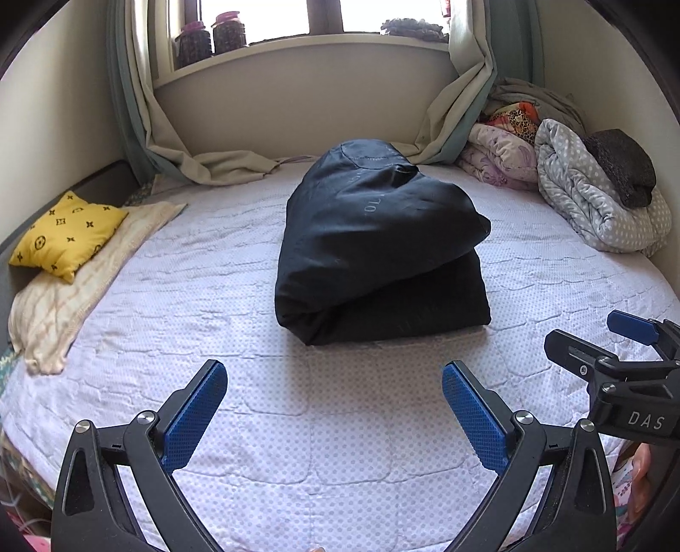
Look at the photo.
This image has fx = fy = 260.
**Estimate the camera's range to the black padded jacket. Answer in a sentence.**
The camera is separated from the black padded jacket by 22.6 centimeters.

**Find a bed. Give the pixel, then the depth in centimetres.**
(340,425), 22.4 centimeters

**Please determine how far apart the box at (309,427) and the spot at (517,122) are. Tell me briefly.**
I can't find the box in this picture.

